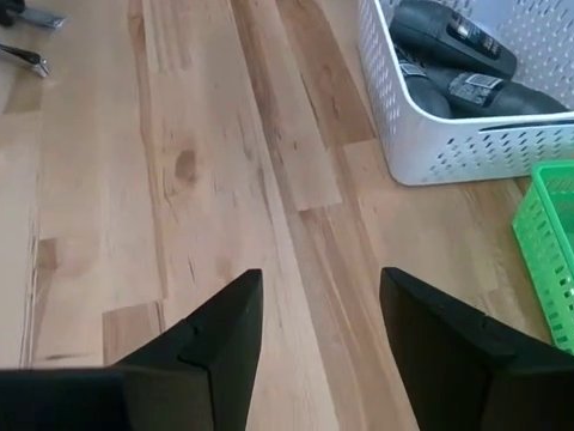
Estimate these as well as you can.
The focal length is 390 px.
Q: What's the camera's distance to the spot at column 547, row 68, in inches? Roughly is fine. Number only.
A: 12
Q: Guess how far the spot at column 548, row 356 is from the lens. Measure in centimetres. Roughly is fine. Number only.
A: 6
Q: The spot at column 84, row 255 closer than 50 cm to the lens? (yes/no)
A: Yes
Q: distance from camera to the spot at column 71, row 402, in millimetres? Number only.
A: 35
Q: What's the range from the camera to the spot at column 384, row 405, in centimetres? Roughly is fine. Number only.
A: 22
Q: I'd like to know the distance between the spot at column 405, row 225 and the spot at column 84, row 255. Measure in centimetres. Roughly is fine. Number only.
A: 23
